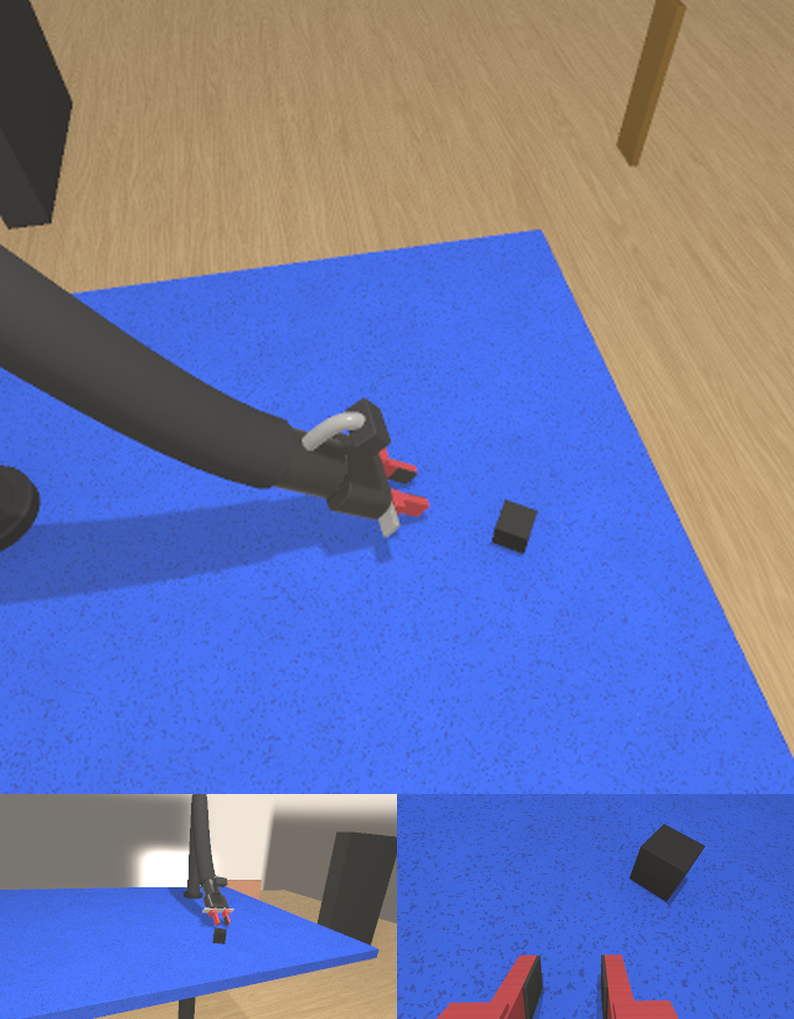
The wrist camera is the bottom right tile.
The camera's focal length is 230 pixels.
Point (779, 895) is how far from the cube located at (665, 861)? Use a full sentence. The estimated distance from point (779, 895) to the cube located at (665, 861) is 10.9 centimetres.
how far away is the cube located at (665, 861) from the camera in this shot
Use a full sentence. The z-distance from the camera to the cube located at (665, 861) is 13.8 centimetres.
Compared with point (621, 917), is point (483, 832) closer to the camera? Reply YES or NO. NO
